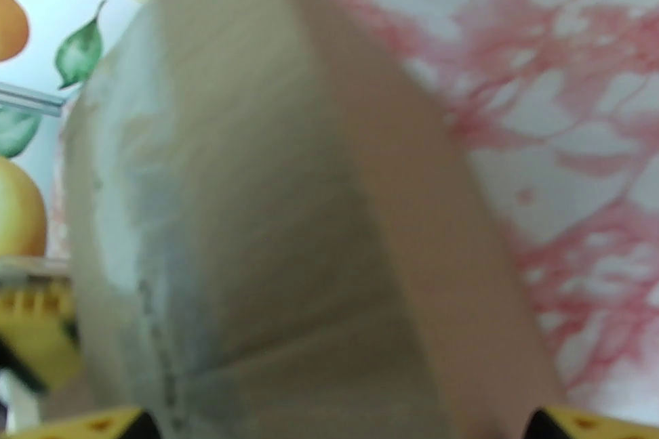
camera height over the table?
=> The lens's height over the table is 9.3in.
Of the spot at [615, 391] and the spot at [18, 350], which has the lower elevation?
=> The one that's lower is the spot at [615, 391].
